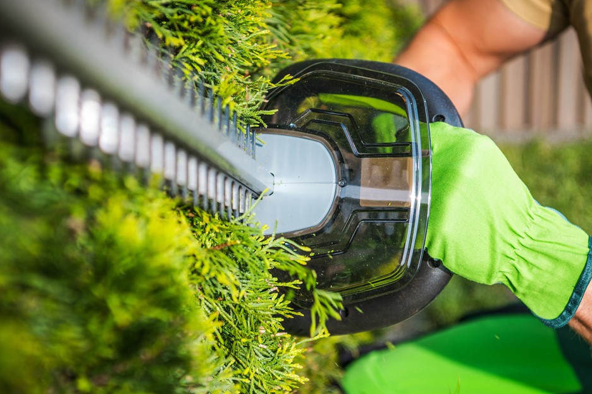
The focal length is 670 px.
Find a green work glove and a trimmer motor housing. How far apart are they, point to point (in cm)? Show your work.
Green work glove: pixel (502, 227), depth ≈ 49.7 cm
Trimmer motor housing: pixel (355, 184), depth ≈ 47.1 cm
Difference in the image plane ≈ 11.5 cm
Depth difference = 49.7 − 47.1 = 2.6 cm
Distance = √(difference in the image plane² + depth difference²) = √(11.5² + 2.6²) = 11.8 cm
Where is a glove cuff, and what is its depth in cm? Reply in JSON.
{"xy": [551, 265], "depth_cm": 49.8}
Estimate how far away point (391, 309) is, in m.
0.485
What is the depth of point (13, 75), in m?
0.301
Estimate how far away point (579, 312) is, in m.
0.509
